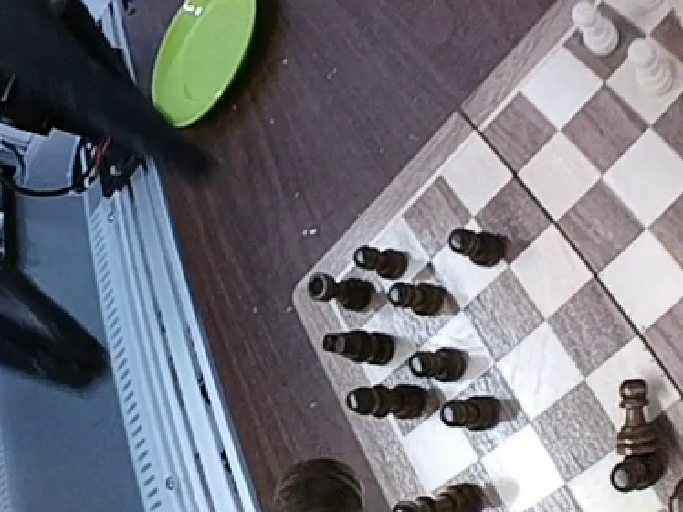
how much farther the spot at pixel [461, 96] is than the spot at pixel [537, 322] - 3 inches.
